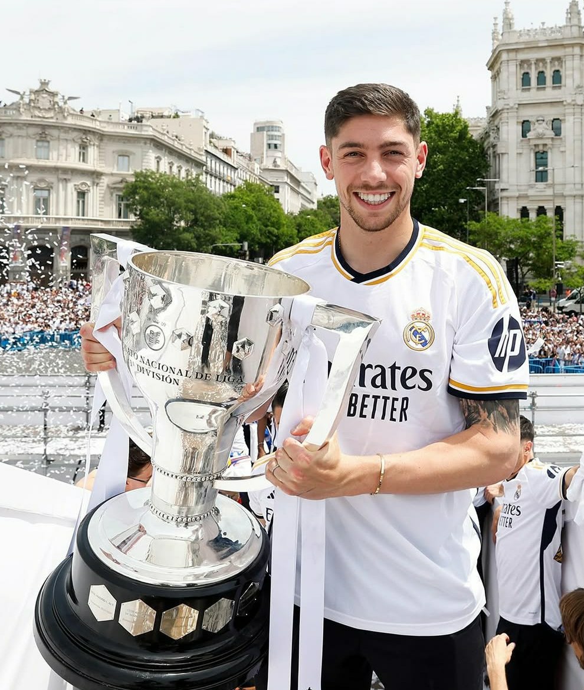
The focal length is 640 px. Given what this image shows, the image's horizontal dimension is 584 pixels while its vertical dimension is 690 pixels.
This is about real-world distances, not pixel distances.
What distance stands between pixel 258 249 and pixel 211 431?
6110 centimetres

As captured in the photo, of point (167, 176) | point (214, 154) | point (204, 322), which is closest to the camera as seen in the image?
point (204, 322)

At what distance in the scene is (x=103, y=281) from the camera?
1404 mm

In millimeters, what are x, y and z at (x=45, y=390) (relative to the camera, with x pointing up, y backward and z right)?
(-598, -8412, -3267)

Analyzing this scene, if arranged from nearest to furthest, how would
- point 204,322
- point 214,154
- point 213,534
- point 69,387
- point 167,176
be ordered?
point 204,322, point 213,534, point 69,387, point 167,176, point 214,154

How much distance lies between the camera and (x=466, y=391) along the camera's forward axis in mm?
1431

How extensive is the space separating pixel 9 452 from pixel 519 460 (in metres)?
6.32

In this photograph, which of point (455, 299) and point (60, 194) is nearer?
point (455, 299)

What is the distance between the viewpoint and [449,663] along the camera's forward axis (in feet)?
4.86

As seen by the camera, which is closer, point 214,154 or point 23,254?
point 23,254

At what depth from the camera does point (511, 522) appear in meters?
3.11

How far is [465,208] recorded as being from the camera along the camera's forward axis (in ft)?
172

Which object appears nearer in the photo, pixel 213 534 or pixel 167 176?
pixel 213 534

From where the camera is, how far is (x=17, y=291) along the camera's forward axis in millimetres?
29639

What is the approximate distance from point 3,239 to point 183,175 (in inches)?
796

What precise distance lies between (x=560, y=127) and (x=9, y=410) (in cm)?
5295

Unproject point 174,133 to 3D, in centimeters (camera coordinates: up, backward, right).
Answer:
(2380, -7115, -1317)

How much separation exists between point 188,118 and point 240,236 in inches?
938

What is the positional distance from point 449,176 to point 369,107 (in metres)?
54.1

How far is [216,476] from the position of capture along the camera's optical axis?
3.92ft

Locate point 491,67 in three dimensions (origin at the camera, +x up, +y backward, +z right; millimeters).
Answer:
(24589, -56233, 17686)

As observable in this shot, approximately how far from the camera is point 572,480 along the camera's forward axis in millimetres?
2866

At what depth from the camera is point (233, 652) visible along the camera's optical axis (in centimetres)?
111
